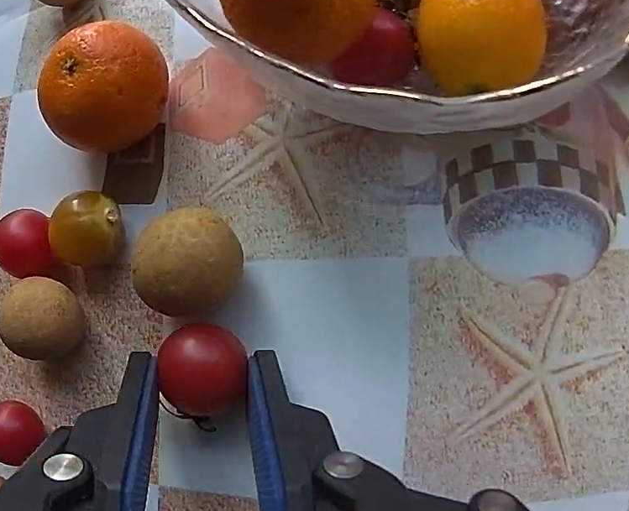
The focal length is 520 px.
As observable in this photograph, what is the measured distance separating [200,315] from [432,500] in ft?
0.260

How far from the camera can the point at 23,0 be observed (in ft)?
0.541

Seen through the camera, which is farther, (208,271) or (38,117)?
(38,117)

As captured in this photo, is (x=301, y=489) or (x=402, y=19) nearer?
(x=301, y=489)

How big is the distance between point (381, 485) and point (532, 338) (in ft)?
0.210

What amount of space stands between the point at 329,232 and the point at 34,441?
0.103 metres

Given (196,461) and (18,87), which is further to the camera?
(18,87)

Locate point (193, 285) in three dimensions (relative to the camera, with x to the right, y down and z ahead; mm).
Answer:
(-28, 7, 116)

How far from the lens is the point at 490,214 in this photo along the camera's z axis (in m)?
0.128

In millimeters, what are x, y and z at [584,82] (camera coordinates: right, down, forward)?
(52, -30, 83)

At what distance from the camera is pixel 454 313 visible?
0.412 ft

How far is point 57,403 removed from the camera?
0.138 m

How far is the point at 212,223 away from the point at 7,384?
0.301ft

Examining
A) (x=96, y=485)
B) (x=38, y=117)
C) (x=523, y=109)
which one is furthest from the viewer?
(x=38, y=117)

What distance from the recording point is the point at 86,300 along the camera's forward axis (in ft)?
0.463

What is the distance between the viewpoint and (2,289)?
0.147 m

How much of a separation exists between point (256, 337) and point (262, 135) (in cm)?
5.5

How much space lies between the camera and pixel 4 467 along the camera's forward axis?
0.450ft

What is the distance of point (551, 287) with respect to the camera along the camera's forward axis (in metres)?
0.123

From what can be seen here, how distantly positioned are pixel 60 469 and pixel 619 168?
0.147m

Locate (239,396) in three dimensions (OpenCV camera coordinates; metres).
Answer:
(-0.017, 0.034, 0.119)

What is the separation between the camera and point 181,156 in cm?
14.3

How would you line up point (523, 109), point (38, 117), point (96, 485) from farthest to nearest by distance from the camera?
point (38, 117) → point (523, 109) → point (96, 485)
